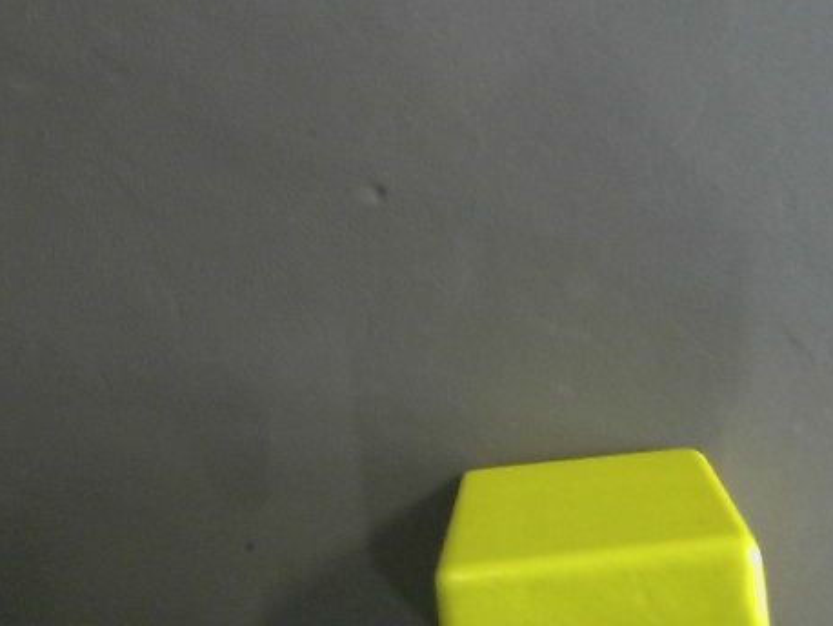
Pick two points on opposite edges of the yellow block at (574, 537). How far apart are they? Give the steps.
True size ≈ 5.0 cm
Opposite edges: (448, 537), (752, 537)
Size in the image = 752 - 448 = 304 px
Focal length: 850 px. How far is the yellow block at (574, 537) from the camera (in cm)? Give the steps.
Depth = focal length × true size / size in the image = 850 × 5.0 / 304 = 14.0 cm
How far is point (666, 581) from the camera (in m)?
0.128
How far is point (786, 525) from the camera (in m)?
0.178
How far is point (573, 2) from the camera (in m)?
0.176
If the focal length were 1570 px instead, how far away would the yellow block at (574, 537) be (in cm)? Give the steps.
Depth = focal length × true size / size in the image = 1570 × 5.0 / 304 = 25.8 cm
